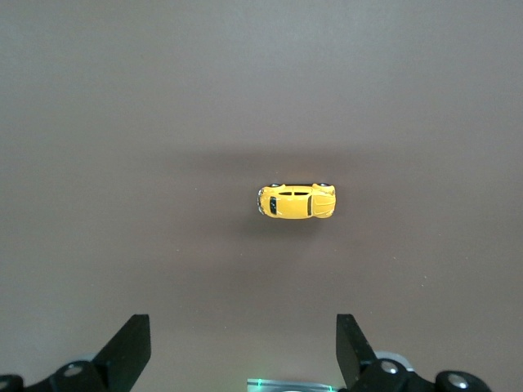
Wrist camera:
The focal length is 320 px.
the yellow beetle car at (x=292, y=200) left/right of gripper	Right
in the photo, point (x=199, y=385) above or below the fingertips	Below
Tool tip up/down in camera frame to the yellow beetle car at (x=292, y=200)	Up
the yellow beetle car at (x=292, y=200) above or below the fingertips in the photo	Above
